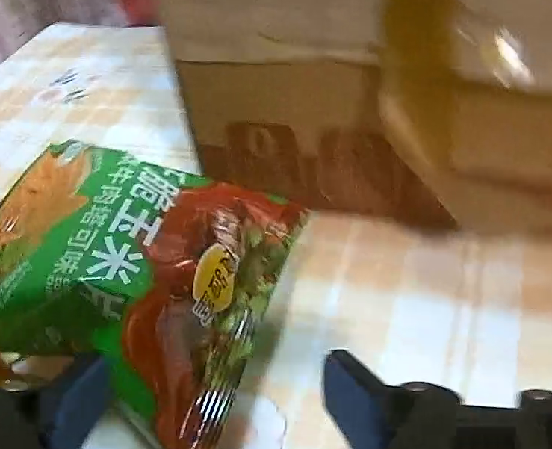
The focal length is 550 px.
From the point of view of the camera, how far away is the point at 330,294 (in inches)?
9.58

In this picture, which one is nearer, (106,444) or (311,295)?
(106,444)

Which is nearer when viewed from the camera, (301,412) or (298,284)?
(301,412)

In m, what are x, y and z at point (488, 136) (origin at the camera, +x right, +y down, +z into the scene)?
(0.079, -0.032, 0.193)

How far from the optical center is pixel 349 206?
0.819ft

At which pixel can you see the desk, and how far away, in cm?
(517, 329), 21.6 cm

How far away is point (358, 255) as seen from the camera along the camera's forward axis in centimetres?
25.7

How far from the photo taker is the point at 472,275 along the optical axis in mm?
240

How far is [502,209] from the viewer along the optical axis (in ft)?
0.699

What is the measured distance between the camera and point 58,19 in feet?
1.999

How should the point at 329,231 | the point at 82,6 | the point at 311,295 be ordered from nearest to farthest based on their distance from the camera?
the point at 311,295, the point at 329,231, the point at 82,6

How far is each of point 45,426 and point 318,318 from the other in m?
0.162

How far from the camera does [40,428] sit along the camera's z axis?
8.3 cm

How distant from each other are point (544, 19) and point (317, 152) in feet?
0.358

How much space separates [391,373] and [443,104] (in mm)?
104

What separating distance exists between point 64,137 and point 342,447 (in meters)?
0.287

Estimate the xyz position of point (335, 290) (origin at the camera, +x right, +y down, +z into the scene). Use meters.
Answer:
(0.027, 0.029, 0.245)

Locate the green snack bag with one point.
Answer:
[127, 284]

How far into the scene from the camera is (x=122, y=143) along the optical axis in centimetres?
35.4
